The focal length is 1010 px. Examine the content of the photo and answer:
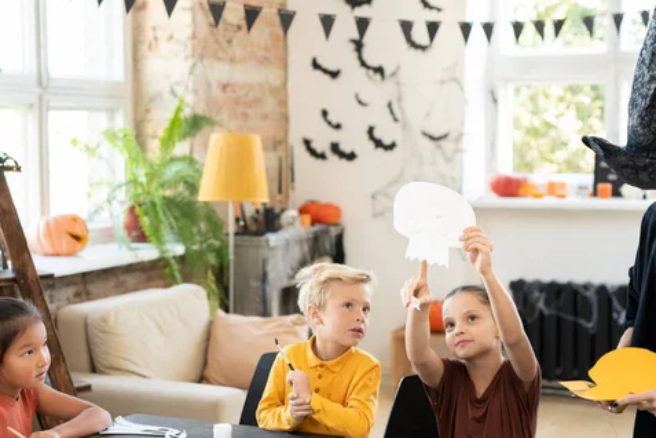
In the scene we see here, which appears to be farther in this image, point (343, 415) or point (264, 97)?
point (264, 97)

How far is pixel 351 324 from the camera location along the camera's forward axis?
2547 mm

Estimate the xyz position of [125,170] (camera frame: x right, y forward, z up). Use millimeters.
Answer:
(-985, 4954, 238)

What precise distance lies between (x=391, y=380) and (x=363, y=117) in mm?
1531

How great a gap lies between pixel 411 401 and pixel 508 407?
1.05 ft

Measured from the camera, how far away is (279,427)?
8.19 feet

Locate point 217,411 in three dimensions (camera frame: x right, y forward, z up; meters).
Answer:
(-0.40, 3.64, -0.69)

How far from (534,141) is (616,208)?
0.72m

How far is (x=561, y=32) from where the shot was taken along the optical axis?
5810mm

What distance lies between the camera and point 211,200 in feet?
15.5

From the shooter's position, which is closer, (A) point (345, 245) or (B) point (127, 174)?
(B) point (127, 174)

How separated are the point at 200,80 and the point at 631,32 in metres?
2.40

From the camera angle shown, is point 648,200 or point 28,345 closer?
point 28,345

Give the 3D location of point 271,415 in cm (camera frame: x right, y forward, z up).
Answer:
(-14, 254, -49)

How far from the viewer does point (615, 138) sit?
5665 mm

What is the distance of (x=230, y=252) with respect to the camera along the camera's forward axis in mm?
5081

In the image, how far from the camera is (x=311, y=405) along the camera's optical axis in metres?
2.41

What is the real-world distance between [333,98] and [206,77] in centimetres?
95

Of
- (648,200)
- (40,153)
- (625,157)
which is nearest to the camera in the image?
(625,157)

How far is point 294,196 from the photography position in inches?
240

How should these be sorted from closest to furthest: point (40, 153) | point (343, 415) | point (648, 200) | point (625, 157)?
point (625, 157), point (343, 415), point (40, 153), point (648, 200)

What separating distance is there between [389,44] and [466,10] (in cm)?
48

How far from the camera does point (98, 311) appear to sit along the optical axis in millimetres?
4027
